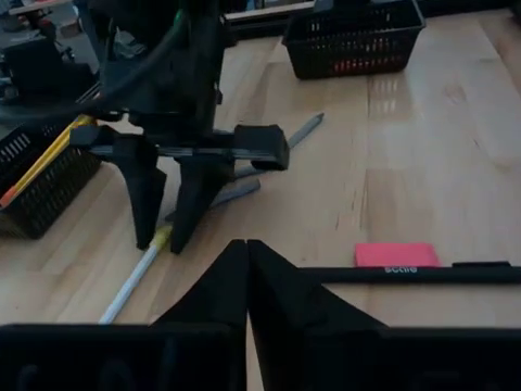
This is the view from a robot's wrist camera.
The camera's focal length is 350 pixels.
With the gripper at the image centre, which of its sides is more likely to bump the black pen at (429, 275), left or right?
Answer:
Right
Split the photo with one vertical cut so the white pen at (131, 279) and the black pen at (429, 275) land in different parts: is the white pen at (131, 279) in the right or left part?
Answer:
Left
